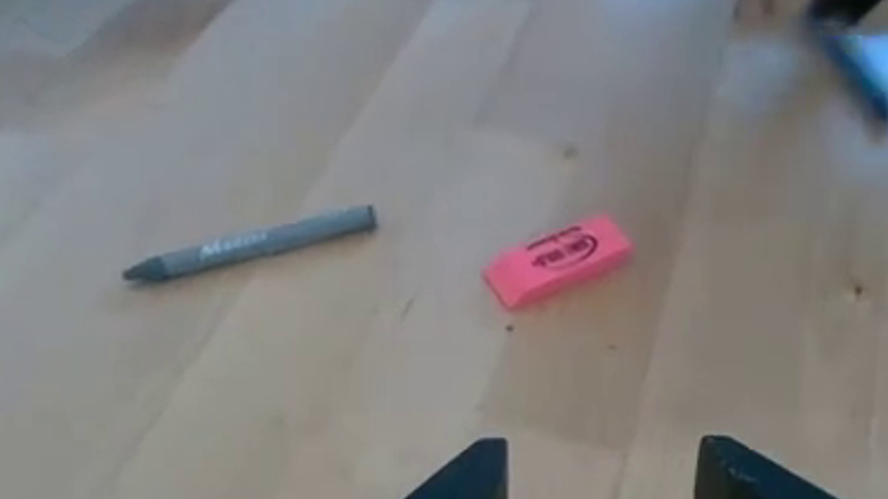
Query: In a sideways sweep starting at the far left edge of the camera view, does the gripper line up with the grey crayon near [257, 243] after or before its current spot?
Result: before
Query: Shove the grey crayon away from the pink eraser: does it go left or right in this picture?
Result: left
